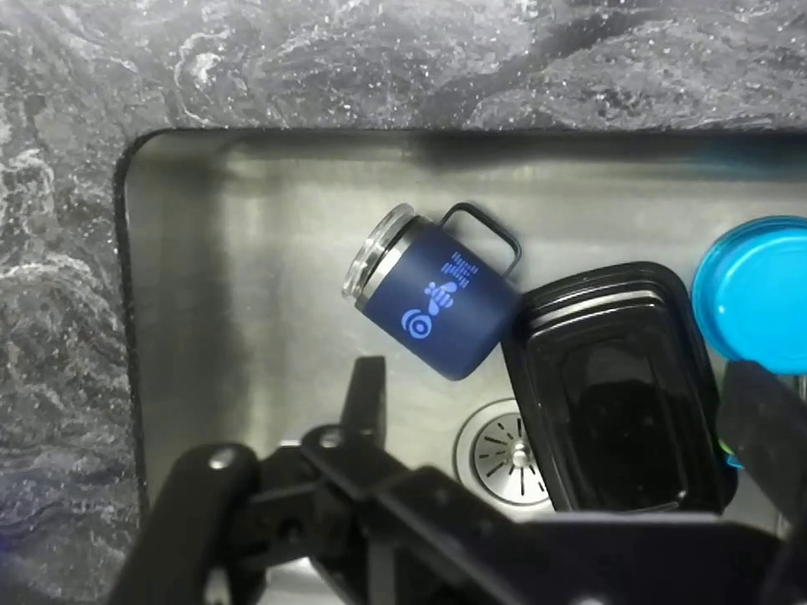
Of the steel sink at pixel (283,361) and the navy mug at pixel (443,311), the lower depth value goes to the navy mug.
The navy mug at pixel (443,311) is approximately 12.1 cm in width.
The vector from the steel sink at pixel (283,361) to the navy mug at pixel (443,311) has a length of 19.4 cm.
